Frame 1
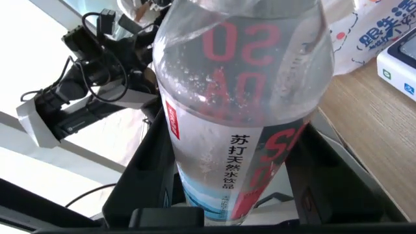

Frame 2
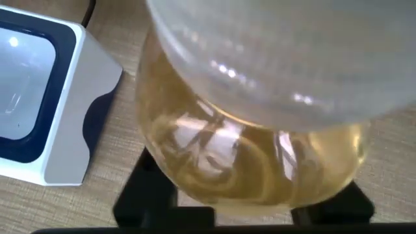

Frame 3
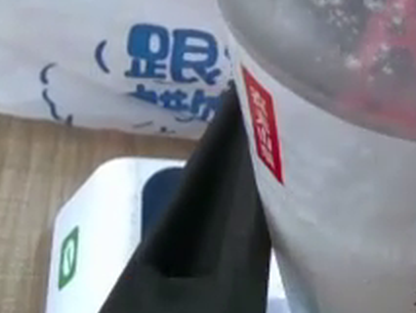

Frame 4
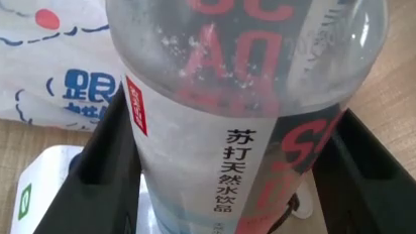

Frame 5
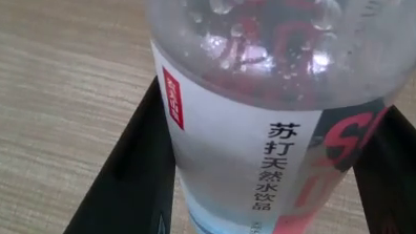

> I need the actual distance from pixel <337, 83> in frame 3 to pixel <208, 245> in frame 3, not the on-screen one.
3.6 centimetres
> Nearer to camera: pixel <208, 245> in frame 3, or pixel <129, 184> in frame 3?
pixel <208, 245> in frame 3
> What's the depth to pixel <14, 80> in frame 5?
25.9 centimetres
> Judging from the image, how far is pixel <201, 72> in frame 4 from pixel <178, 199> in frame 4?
4.8 centimetres
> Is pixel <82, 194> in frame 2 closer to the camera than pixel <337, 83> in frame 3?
no
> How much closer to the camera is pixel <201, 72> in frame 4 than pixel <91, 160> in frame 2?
12.4 centimetres
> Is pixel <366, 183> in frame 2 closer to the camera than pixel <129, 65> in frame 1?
yes
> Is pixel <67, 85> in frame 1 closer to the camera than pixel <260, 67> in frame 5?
no
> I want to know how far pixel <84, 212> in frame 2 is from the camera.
17.8 centimetres
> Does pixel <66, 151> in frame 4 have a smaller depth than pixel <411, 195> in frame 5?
no
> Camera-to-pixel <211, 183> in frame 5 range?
9.4 centimetres
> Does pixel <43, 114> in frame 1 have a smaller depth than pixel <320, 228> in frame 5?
no
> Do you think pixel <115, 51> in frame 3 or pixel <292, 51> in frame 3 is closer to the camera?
pixel <292, 51> in frame 3
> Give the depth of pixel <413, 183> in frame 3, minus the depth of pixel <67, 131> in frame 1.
-48.7 centimetres
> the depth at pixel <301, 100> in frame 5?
6.1 centimetres
